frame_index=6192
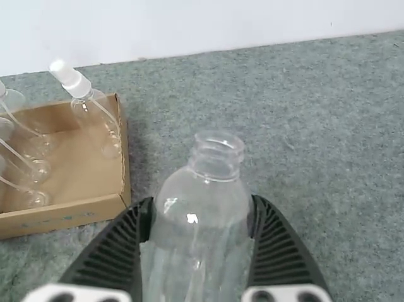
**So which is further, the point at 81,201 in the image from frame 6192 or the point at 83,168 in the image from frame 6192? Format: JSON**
{"value": "point at 83,168 in the image from frame 6192"}

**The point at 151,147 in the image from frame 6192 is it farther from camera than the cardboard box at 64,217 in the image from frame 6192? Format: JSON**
{"value": true}

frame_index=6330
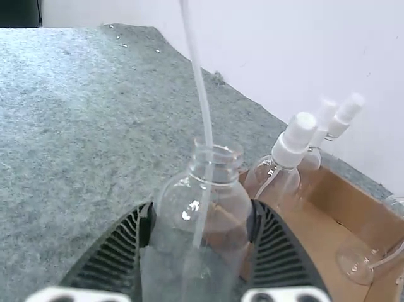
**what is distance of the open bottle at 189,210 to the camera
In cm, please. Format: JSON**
{"value_cm": 11.4}

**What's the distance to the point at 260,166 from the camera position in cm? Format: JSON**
{"value_cm": 22.3}

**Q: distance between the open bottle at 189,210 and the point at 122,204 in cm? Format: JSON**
{"value_cm": 17.0}

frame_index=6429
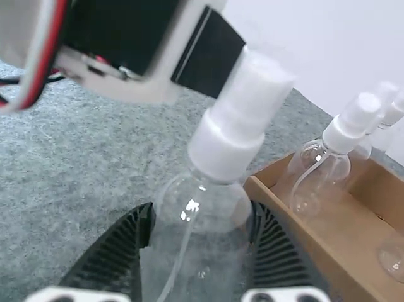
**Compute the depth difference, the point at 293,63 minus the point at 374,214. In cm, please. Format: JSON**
{"value_cm": 19.2}

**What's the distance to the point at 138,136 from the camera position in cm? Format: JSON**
{"value_cm": 30.6}

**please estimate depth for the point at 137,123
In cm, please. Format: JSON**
{"value_cm": 32.1}

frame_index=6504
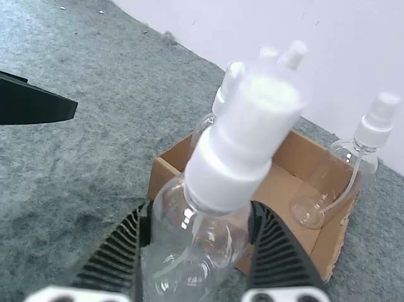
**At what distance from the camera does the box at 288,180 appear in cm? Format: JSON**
{"value_cm": 32.2}

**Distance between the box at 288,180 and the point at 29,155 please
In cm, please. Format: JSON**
{"value_cm": 26.3}

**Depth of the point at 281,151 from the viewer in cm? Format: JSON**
{"value_cm": 33.6}

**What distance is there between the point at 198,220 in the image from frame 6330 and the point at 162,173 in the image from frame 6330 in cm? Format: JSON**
{"value_cm": 20.4}

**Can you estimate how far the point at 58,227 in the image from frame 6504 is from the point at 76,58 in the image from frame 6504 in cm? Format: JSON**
{"value_cm": 26.8}

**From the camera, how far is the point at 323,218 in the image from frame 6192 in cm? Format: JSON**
{"value_cm": 32.3}

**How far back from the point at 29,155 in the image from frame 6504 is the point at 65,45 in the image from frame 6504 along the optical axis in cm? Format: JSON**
{"value_cm": 15.6}

